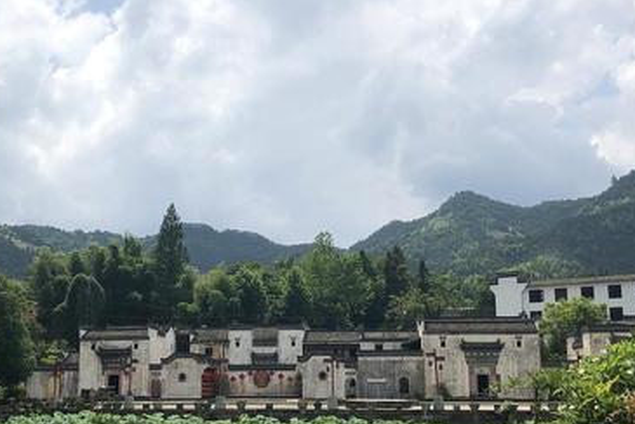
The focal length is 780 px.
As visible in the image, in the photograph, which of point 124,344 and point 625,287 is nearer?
point 124,344

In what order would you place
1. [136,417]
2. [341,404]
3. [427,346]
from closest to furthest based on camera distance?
[136,417] < [341,404] < [427,346]

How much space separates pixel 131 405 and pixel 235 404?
5973 mm

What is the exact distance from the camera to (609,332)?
45.3 meters

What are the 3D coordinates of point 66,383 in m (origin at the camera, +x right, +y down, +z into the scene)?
(-15.83, 10.85, 48.17)

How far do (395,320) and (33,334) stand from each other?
30.4 metres

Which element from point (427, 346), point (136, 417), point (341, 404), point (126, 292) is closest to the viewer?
point (136, 417)

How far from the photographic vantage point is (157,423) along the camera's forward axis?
1207 inches

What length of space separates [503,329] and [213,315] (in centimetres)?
2554

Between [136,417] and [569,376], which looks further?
[136,417]

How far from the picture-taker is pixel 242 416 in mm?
34747

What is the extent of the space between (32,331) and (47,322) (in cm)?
679

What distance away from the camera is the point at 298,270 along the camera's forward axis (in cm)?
7004

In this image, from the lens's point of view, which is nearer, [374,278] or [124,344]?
[124,344]

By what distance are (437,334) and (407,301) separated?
21286mm

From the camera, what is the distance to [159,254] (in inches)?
2609

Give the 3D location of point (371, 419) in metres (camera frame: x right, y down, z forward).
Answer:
(2.31, 9.04, 34.03)

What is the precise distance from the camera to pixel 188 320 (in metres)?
62.7

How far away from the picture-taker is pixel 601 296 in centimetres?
6565

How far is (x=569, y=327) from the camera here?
5531cm

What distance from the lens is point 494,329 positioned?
4563cm

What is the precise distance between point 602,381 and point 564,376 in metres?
0.41

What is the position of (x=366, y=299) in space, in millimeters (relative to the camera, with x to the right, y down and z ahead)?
(4292, 7893, 70263)
